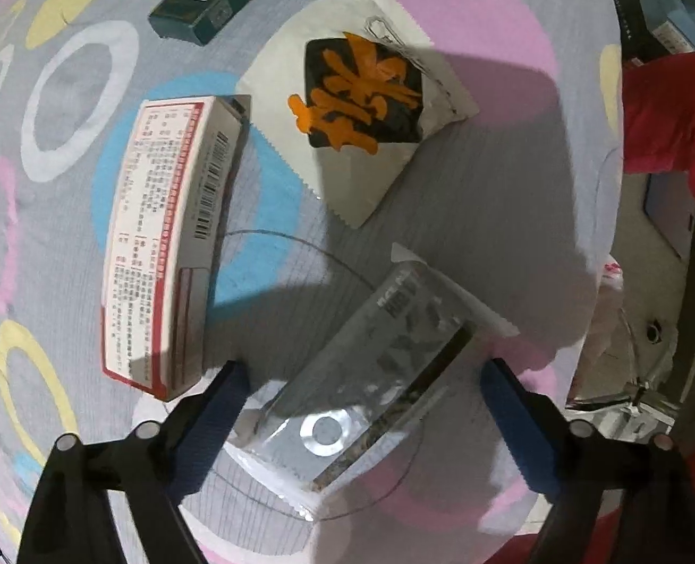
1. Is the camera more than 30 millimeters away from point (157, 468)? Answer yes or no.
yes
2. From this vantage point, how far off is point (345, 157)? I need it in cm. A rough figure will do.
Point (345, 157) sits about 10 centimeters away.
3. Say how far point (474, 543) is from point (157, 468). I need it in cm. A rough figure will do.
Somewhere around 16 centimeters.
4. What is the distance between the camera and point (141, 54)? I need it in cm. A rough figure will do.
11 centimeters from the camera.
